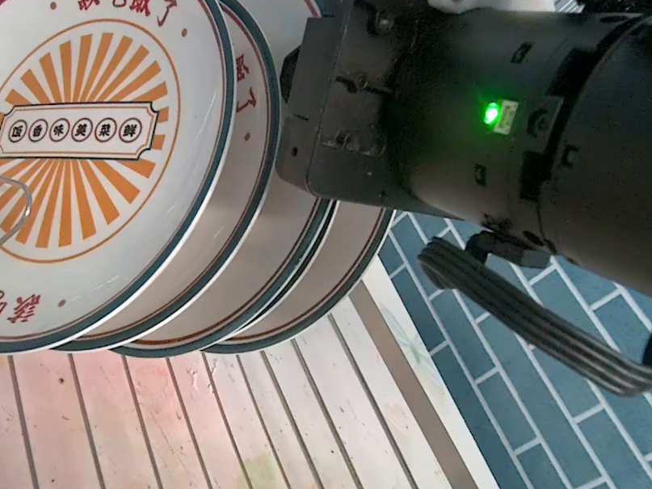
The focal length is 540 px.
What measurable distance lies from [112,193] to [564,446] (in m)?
0.607

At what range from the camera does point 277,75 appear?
23.9 centimetres

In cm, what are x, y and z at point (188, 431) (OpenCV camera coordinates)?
(-8.5, 10.7, 32.0)

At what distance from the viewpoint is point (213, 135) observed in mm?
215

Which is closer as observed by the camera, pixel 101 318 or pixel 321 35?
pixel 321 35

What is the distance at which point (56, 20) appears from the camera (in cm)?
26.5

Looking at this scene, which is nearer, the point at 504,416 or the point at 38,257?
the point at 38,257

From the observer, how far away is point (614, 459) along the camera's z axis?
61.6 cm

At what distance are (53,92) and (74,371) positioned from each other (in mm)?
136

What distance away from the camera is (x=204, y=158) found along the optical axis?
0.700 ft

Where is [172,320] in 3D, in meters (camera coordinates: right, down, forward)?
(-0.069, 0.032, 0.234)

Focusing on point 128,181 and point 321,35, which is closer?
point 321,35

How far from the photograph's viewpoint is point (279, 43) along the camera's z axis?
257mm

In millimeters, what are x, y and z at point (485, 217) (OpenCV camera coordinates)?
(40, -6, 143)

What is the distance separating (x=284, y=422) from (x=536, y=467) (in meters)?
0.409

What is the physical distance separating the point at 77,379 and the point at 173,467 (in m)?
0.071

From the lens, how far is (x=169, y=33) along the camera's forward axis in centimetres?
24.3

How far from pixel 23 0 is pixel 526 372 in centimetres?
63.3

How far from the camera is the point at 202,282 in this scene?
21.5 centimetres

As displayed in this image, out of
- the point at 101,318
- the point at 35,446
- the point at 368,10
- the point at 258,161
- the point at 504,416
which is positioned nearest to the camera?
the point at 368,10

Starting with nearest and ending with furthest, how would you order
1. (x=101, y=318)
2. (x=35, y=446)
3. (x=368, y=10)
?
(x=368, y=10) → (x=101, y=318) → (x=35, y=446)

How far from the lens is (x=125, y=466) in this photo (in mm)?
275

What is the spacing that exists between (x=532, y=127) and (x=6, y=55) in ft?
0.846
